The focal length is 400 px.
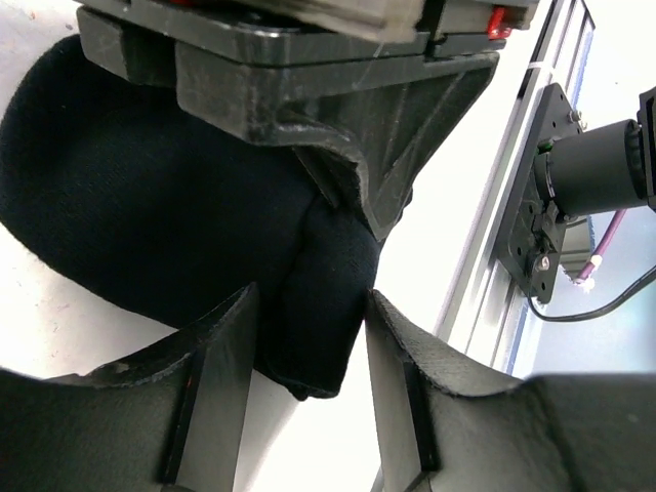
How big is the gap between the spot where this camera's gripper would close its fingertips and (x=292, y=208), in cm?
3.8

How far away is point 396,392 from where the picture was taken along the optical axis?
0.081 metres

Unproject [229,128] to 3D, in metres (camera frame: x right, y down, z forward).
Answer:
(-0.016, -0.019, 0.065)

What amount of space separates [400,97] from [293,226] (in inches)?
2.89

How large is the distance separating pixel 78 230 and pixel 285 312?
7.1 centimetres

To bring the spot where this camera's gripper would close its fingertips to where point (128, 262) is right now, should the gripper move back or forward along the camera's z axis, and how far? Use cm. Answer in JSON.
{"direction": "back", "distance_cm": 2.4}

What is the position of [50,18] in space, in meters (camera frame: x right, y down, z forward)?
(-0.087, -0.072, 0.125)

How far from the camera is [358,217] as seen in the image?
0.156 m

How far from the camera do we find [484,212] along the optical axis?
275 mm

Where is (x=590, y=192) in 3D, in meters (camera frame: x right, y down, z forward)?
(0.189, -0.040, 0.283)

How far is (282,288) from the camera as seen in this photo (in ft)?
0.500

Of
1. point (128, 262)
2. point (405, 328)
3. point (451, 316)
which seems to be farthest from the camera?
point (451, 316)

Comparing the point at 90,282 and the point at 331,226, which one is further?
the point at 331,226

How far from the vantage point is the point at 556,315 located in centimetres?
31.7

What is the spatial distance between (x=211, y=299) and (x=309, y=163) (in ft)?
0.193

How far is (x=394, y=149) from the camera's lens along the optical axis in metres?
0.119

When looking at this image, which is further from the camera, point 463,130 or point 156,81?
point 463,130

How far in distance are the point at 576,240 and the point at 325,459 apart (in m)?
0.318

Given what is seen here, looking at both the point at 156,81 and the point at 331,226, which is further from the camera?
the point at 331,226

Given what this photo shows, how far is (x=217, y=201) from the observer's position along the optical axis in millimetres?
145

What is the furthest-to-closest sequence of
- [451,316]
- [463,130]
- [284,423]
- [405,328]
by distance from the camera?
[463,130], [451,316], [284,423], [405,328]

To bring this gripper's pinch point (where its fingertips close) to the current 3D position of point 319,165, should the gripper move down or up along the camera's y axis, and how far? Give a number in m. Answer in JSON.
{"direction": "up", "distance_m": 0.046}

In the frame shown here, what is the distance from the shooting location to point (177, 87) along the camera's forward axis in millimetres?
69

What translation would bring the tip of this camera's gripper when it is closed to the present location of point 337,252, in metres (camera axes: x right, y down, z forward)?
(0.010, -0.016, 0.003)

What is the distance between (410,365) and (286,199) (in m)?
0.100

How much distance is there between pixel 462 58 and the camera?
0.101 m

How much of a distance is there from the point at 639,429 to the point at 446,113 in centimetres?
11.3
